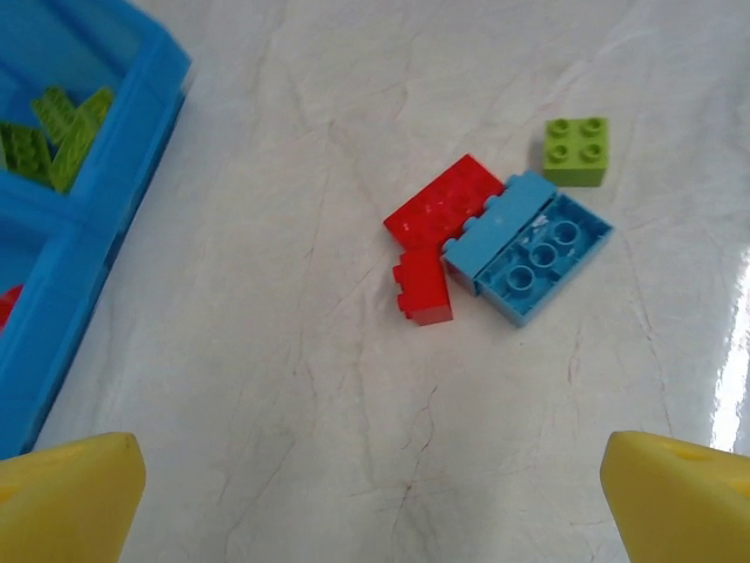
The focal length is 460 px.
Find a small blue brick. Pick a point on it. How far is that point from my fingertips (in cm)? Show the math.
Where the fingertips would meet: at (372, 457), depth ≈ 9.3 cm
Small blue brick: at (490, 231), depth ≈ 22.9 cm
Ahead = object depth - fingertip depth = 22.9 - 9.3 = 13.6 cm
Right of the fingertips ≈ 6.0 cm
Down from the fingertips ≈ -6.1 cm
Distance = √(ahead² + right² + down²) = √(13.6² + 6.0² + (-6.1)²) = 16.1 cm
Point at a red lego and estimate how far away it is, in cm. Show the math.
Pixel: (430, 219)
Edges: (401, 244), (489, 173)
Size in the image = √((489 - 401)² + (244 - 173)²) = 113 px
True size ≈ 6.3 cm
Distance from the camera = focal length × true size / size in the image = 460 × 6.3 / 113 = 25.6 cm
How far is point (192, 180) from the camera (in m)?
0.339
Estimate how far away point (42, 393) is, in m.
0.282
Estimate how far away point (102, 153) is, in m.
0.295
